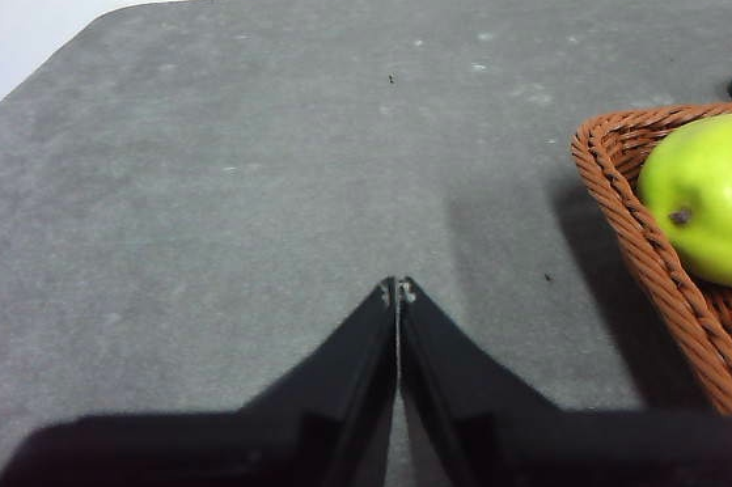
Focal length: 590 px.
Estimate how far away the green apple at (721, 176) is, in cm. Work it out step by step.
Physical size ≈ 7.0 cm
Edge pixels: (721, 115), (721, 284)
Size in pixels = 284 − 115 = 169 px
Distance = focal length × physical size / size in pixels = 590 × 7.0 / 169 = 24.4 cm
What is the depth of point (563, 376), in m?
0.25
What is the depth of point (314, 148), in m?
0.42
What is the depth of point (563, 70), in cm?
49.6
